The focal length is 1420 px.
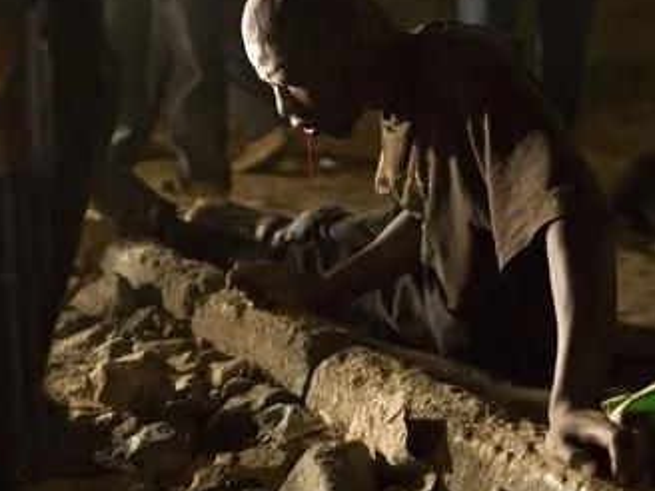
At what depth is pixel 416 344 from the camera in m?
3.02

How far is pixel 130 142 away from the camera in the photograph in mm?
4924

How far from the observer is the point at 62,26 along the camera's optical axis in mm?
1855

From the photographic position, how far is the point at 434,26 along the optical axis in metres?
2.48

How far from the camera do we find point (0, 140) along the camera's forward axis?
1.74m

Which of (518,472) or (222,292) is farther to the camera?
(222,292)

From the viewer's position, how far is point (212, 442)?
2.51m

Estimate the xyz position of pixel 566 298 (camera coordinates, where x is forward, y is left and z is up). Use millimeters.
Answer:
(2078, -353, -78)

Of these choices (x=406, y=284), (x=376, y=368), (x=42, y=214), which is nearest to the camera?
(x=42, y=214)

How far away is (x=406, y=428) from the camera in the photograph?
2.28m

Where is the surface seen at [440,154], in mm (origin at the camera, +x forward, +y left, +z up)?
(2493, -199, 160)

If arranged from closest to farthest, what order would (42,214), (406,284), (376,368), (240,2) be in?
(42,214) → (376,368) → (406,284) → (240,2)

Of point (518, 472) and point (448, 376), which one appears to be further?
point (448, 376)

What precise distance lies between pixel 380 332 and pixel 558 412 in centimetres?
112

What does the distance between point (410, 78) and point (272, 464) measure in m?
0.69

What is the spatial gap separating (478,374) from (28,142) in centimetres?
125

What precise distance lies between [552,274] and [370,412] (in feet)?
1.55

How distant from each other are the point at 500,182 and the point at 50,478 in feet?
2.89

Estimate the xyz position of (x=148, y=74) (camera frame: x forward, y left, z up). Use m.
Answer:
(5.03, 0.63, 0.60)

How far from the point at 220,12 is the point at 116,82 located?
283 cm

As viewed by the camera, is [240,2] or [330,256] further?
[240,2]

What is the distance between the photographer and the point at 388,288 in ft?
10.1

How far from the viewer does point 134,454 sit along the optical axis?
2.43 meters
